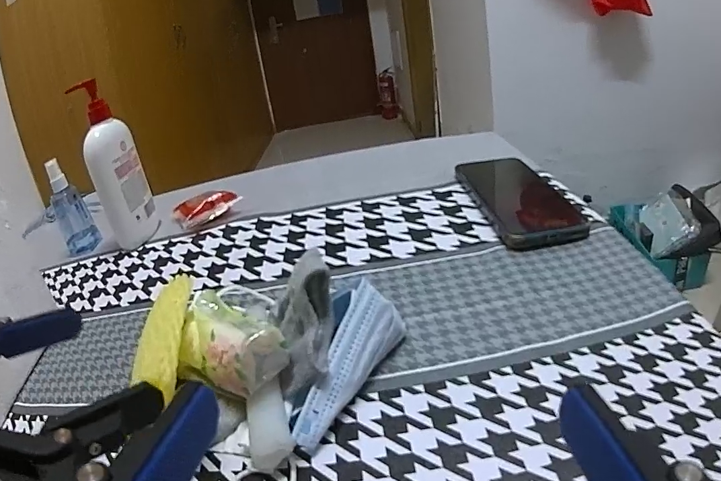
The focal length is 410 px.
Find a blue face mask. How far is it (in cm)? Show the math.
Location: (370, 332)
Opposite edges: (326, 432), (385, 298)
Size in pixels = √((385 - 326)² + (432 - 298)²) = 146 px
Real size ≈ 7.7 cm
Depth = focal length × real size / size in pixels = 410 × 7.7 / 146 = 21.6 cm
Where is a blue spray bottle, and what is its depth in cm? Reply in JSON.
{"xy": [82, 235], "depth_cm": 42.2}
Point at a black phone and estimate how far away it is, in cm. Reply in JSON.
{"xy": [526, 211], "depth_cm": 33.1}
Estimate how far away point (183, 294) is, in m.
0.217
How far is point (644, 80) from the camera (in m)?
1.205
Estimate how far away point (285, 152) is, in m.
3.164
